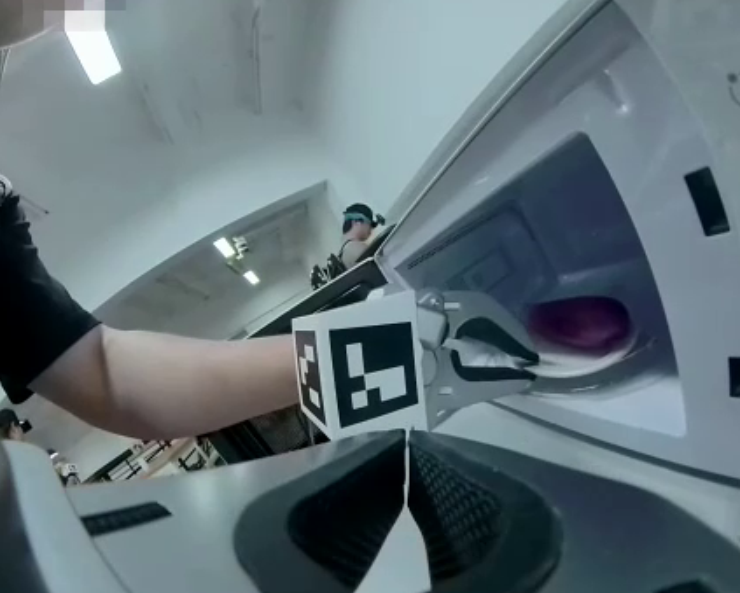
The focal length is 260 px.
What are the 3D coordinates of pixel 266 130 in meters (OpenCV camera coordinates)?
(-1.088, -1.678, 2.428)

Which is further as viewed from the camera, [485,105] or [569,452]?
[485,105]

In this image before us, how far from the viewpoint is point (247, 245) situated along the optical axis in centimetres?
436.3

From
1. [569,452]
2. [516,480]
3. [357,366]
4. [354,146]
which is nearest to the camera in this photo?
[516,480]

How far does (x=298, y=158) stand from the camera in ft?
8.154

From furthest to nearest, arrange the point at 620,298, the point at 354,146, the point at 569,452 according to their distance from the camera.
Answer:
the point at 354,146
the point at 620,298
the point at 569,452

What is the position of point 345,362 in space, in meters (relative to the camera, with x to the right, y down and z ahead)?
(-0.013, 0.034, 0.132)

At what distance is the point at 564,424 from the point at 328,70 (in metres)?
2.593

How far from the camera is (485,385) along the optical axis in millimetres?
193

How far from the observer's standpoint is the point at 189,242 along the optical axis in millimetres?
2141

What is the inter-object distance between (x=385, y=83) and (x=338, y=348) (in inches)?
74.06

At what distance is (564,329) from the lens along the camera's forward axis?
20.3 cm

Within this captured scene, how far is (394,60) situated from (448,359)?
1.777 m

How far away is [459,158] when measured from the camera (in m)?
0.140

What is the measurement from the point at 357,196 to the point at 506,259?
229.8cm

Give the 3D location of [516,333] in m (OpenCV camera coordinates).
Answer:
(0.126, 0.032, 0.203)

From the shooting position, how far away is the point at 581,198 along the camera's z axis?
0.294m

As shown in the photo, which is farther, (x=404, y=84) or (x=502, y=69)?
(x=404, y=84)

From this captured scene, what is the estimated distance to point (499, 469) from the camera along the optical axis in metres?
0.066

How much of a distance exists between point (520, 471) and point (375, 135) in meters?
2.151

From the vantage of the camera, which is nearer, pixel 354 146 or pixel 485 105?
pixel 485 105

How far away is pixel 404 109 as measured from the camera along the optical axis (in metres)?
1.427

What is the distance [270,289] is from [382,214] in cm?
326.2
